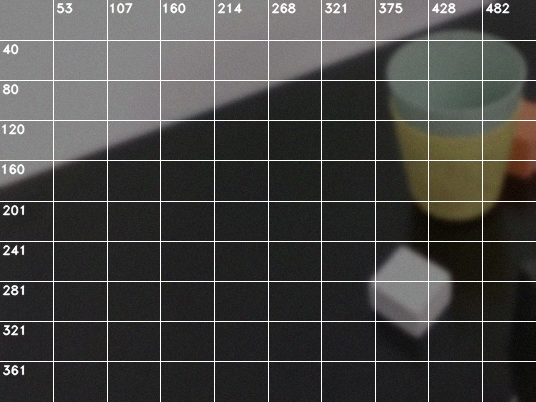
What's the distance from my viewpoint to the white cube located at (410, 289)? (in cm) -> 40.4 cm or so.
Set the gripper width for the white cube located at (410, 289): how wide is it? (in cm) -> I'd say 4.4 cm.
